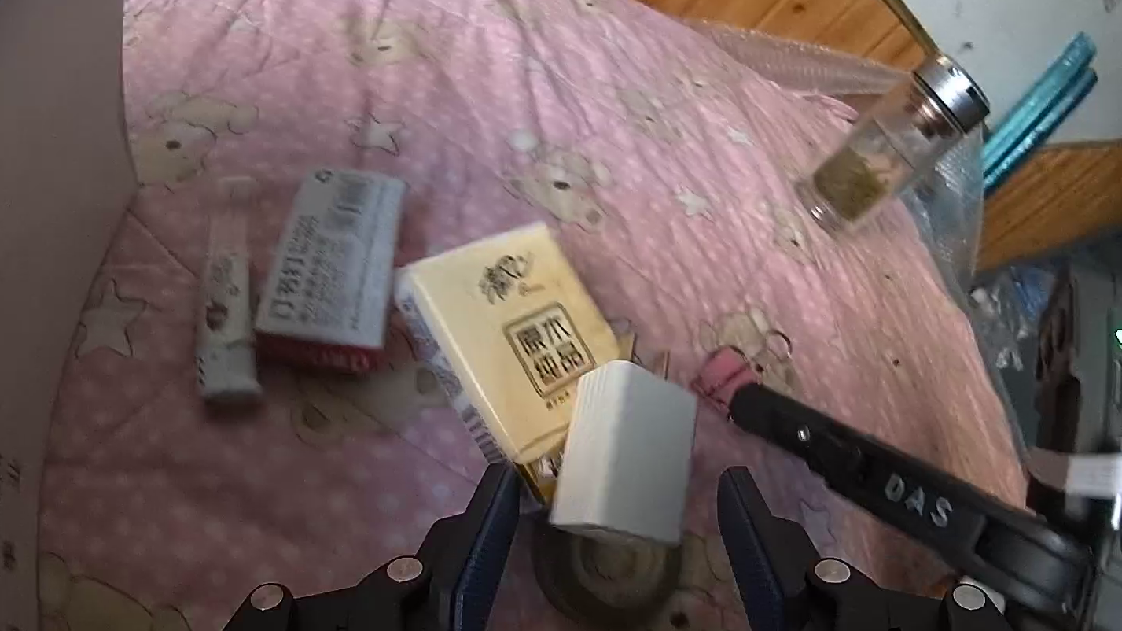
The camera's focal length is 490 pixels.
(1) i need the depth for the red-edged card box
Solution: 12.0 cm
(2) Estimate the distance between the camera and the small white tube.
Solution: 10.3 cm
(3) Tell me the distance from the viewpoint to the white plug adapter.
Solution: 11.9 cm
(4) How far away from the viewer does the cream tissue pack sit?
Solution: 13.4 cm
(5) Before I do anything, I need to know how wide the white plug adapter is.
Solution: 3.5 cm
